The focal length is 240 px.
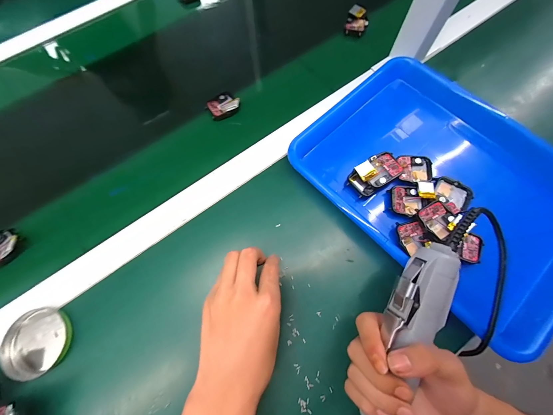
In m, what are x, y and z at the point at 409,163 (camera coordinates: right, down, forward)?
(0.169, -0.056, 0.306)

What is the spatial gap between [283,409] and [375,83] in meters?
0.42

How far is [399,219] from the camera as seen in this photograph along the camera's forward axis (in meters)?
0.29

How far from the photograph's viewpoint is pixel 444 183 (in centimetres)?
30.6

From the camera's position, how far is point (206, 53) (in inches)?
26.63

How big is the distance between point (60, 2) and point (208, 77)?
32.9 centimetres

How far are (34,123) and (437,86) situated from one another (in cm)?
85.6

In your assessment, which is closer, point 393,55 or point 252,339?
point 252,339

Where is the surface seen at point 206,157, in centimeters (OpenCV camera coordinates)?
(-13.3, -9.4, 45.6)

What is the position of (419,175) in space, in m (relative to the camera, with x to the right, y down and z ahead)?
(0.186, -0.042, 0.314)

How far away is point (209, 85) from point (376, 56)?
1.658 feet

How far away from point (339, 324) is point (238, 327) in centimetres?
12.5

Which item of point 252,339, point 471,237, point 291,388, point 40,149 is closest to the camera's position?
point 252,339

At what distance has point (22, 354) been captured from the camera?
0.27 meters

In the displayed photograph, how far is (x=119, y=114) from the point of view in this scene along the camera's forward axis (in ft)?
2.29

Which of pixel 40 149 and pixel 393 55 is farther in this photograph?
pixel 40 149

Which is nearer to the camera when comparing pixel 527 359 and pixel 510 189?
pixel 527 359

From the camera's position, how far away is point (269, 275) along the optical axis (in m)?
0.23

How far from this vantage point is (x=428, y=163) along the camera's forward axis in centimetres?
30.9

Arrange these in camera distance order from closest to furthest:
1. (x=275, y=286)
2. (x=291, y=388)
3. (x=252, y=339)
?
(x=252, y=339), (x=275, y=286), (x=291, y=388)

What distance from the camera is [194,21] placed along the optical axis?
2.075 feet

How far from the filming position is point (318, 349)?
0.838 ft

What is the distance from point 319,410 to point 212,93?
2.547ft
